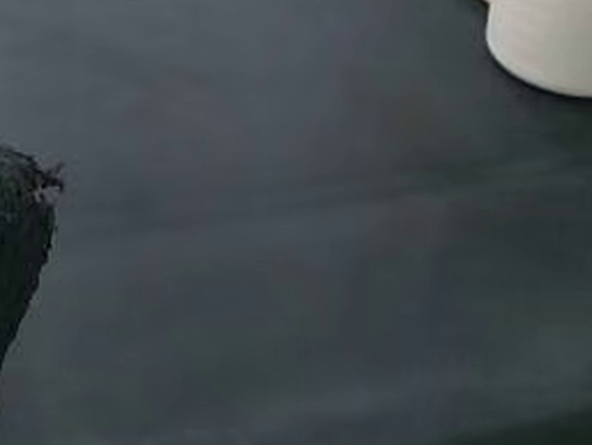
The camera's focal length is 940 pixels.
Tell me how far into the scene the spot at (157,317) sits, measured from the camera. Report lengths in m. It's roughly 0.205 m from the lens.
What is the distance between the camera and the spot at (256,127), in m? Maybe 0.255 m.
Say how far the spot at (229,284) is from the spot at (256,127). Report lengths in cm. 5.9 cm or so.
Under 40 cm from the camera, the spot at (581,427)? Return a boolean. True
